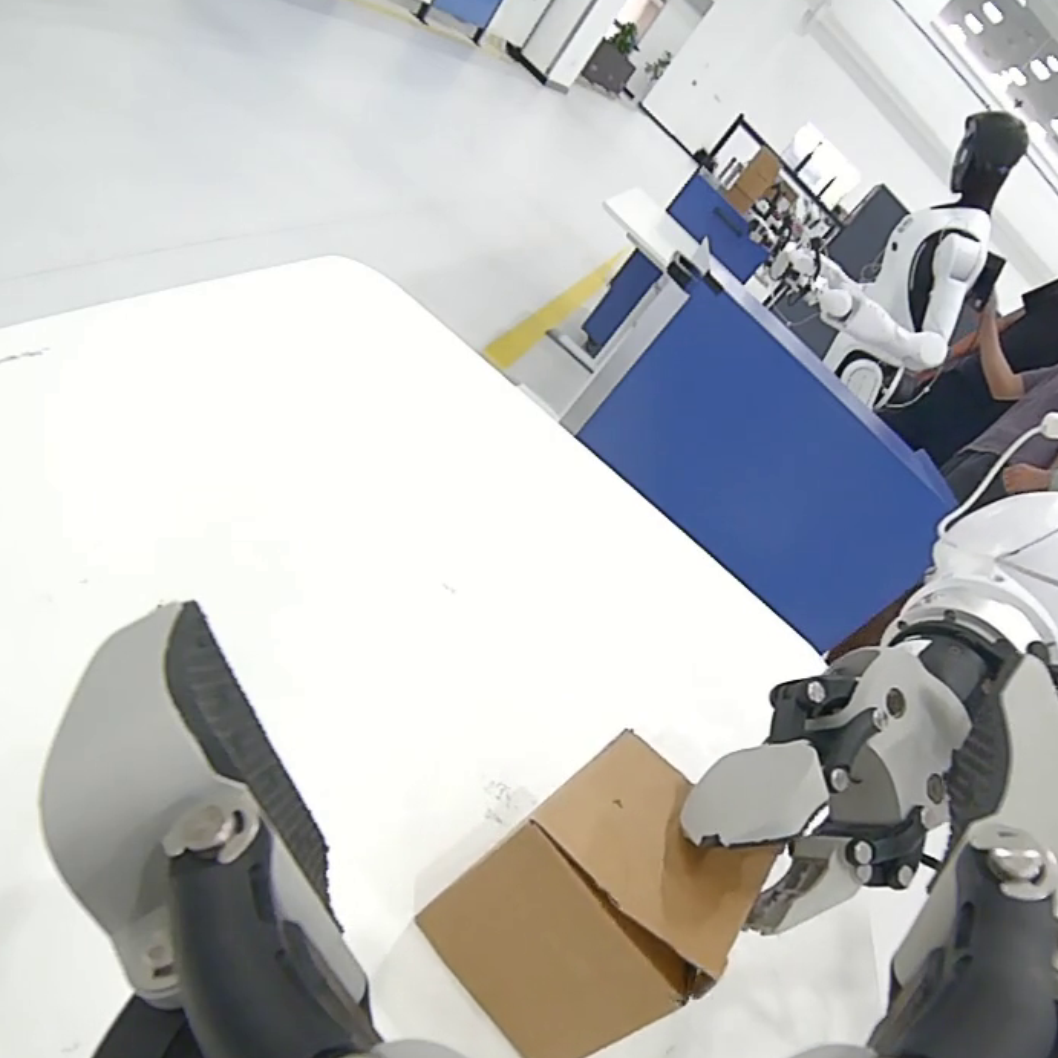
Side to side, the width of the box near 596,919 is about 10.0 cm.
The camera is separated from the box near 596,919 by 24.5 cm.
